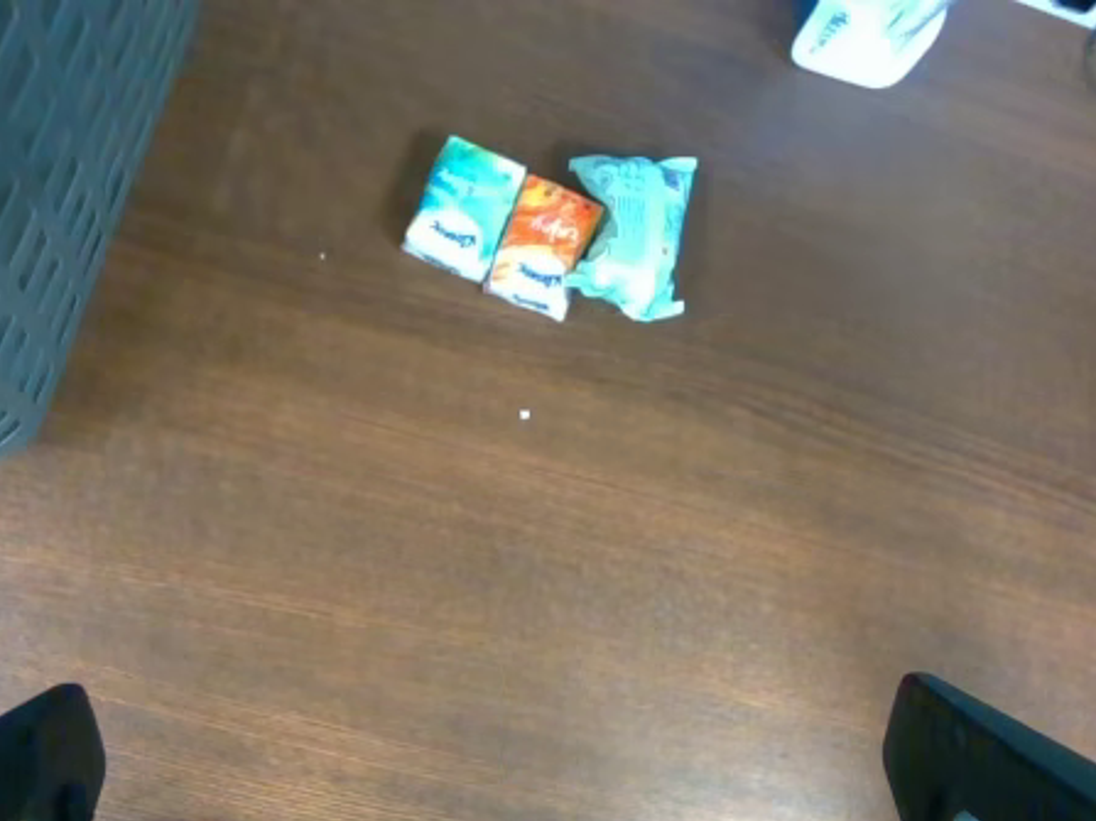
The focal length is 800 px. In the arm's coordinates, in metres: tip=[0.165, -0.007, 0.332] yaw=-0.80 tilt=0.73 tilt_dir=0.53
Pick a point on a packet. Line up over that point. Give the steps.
Packet: at (555, 219)
Going straight down, the gripper lands at: (363, 663)
Offset right in the picture ≈ 0.097 m
Offset up in the picture ≈ 0.253 m
Picture right, in the arm's axes = (cos(yaw), sin(yaw)) = (cos(-0.80), sin(-0.80)) = (0.697, -0.717)
Picture up, in the arm's axes = (-sin(yaw), cos(yaw)) = (0.717, 0.697)
Move = offset right * picture right + offset up * picture up = 0.097 * (0.697, -0.717) + 0.253 * (0.717, 0.697) = (0.249, 0.107) m
Goal = tip + move = (0.165, -0.007) + (0.249, 0.107) = (0.414, 0.100) m
Length of the move = sqrt(0.249^2 + 0.107^2) = 0.271 m
Lined up already (within 0.02 m)? 0.271 >= 0.02, so no
